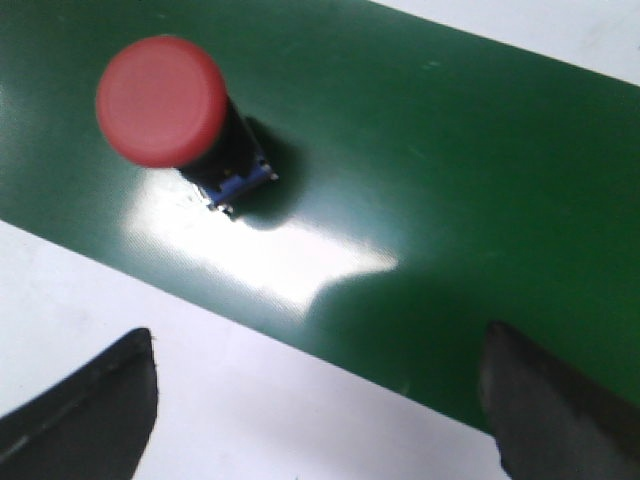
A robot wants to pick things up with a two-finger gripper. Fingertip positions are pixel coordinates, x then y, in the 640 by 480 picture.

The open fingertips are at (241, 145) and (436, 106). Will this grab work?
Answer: No

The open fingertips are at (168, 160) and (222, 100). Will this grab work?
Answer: No

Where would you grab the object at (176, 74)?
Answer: [[135, 198], [255, 63]]

